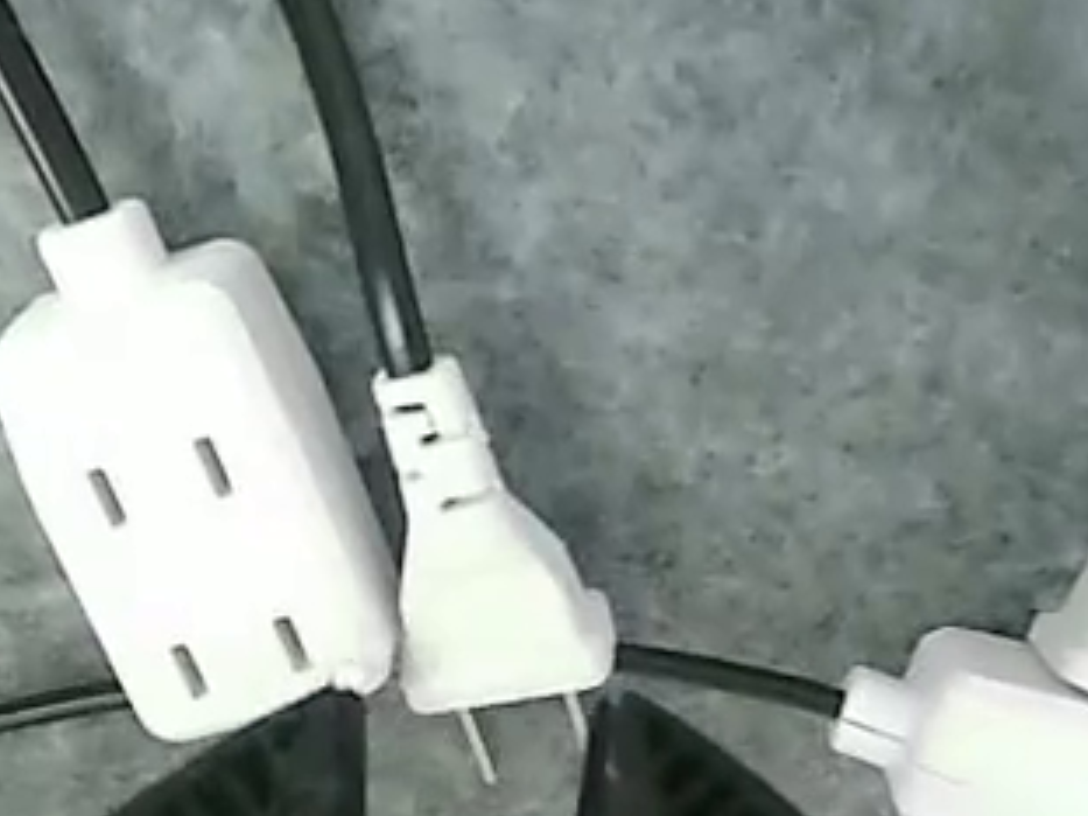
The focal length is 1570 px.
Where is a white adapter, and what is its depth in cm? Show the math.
Location: (159, 393)
Edges: (44, 527), (333, 411)
Span in the image = √((333 − 44)² + (527 − 411)²) = 311 px
Actual span ≈ 3.3 cm
Depth = focal length × actual span / span in the image = 1570 × 3.3 / 311 = 16.7 cm
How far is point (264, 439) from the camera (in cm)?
16.2
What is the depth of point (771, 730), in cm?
20.1
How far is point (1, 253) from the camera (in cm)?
17.7
